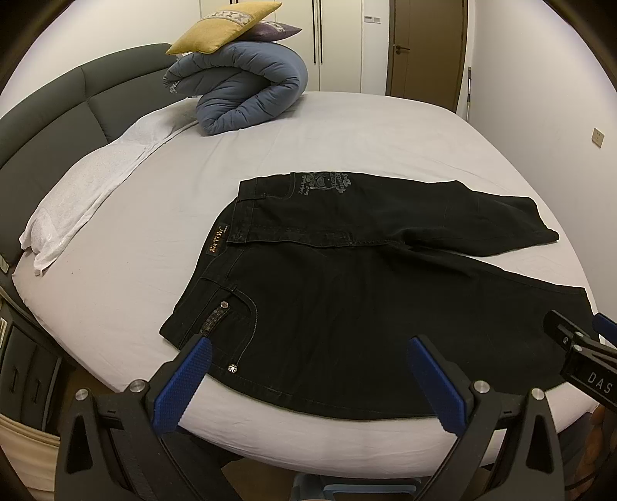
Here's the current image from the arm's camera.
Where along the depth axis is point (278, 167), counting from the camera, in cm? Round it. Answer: Approximately 55 cm.
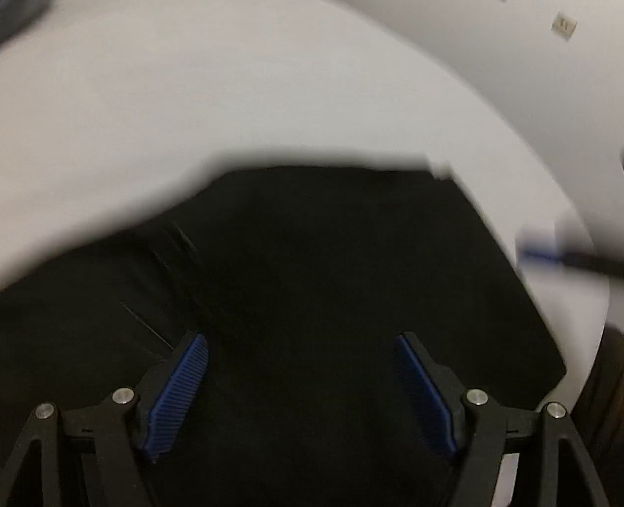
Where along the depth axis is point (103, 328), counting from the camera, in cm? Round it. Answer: Approximately 15 cm.
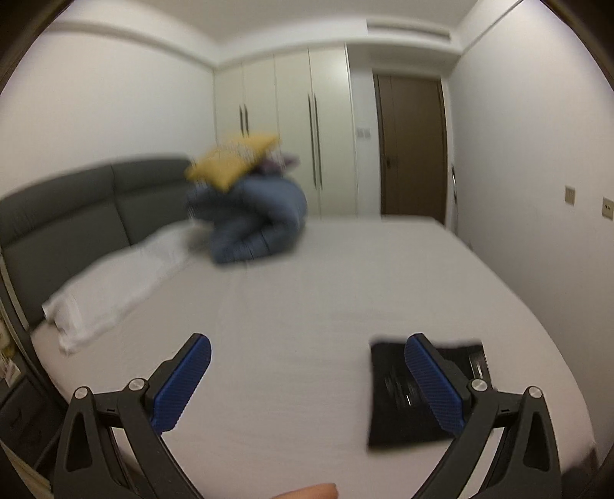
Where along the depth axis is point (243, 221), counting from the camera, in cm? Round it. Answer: Approximately 96 cm.
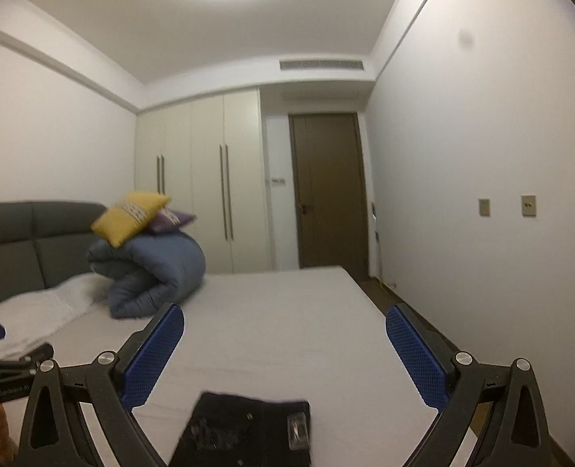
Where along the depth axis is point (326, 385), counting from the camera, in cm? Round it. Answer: Approximately 60 cm.
